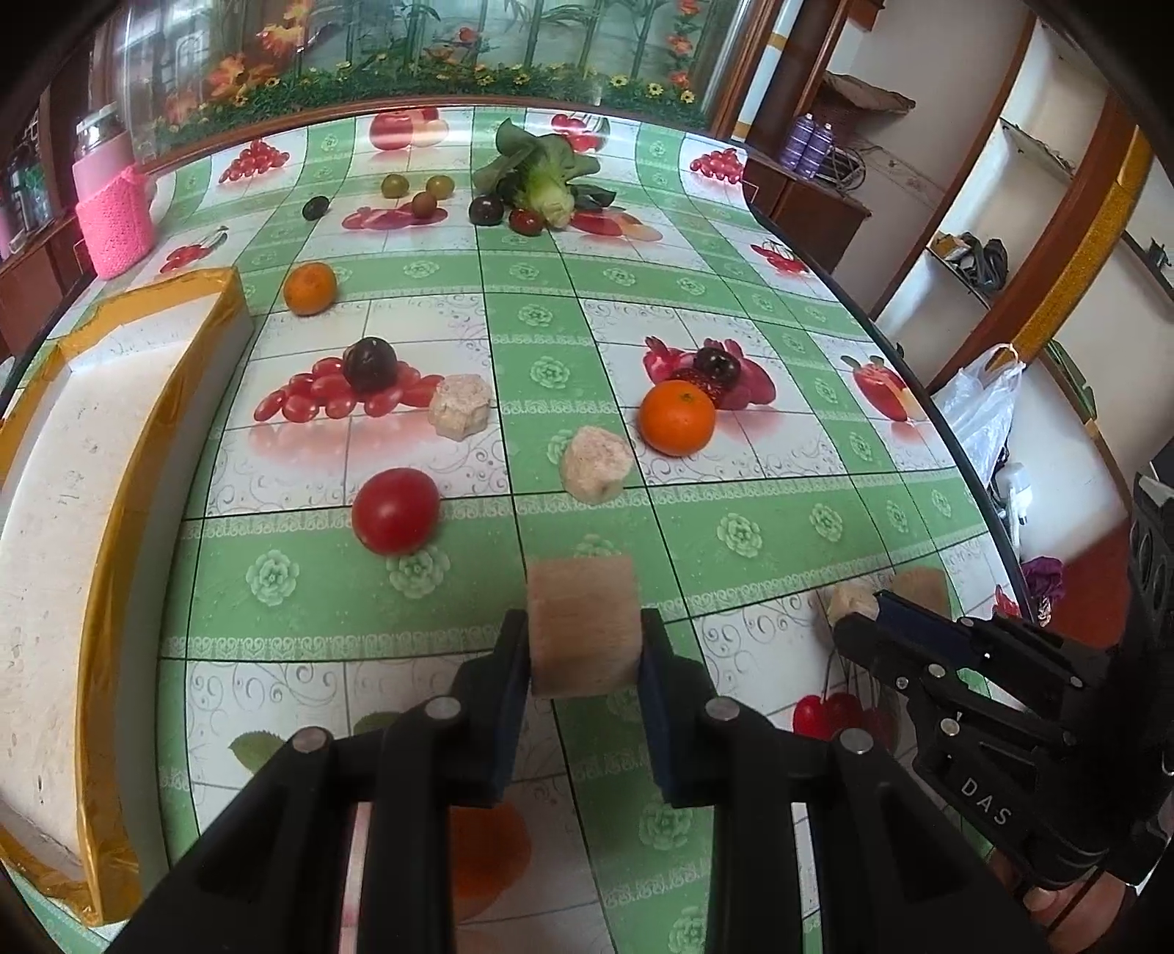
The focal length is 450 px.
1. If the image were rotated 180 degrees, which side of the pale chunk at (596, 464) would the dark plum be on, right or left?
Right
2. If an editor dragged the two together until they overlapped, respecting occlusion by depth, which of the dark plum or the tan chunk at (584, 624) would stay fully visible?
The tan chunk
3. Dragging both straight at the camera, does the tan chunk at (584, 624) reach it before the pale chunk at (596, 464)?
Yes
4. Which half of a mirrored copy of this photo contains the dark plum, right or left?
Right
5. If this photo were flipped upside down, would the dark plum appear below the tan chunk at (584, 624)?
Yes
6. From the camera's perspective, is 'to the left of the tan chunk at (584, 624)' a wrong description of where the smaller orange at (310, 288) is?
No
